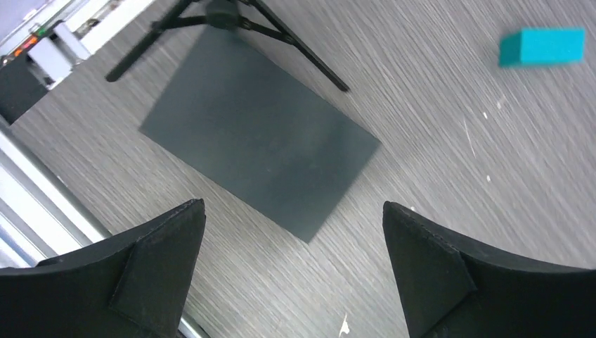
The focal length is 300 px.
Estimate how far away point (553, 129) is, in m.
0.266
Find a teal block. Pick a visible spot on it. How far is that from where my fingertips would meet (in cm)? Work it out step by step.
Where the fingertips would meet: pixel (292, 207), depth ≈ 14.9 cm
Teal block: pixel (539, 46), depth ≈ 23.1 cm
Ahead = object depth - fingertip depth = 23.1 - 14.9 = 8.2 cm
Right of the fingertips ≈ 18.9 cm
Down from the fingertips ≈ -11.4 cm
Distance = √(ahead² + right² + down²) = √(8.2² + 18.9² + (-11.4)²) = 23.5 cm
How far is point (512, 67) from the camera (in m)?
0.257
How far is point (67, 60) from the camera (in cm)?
25.4
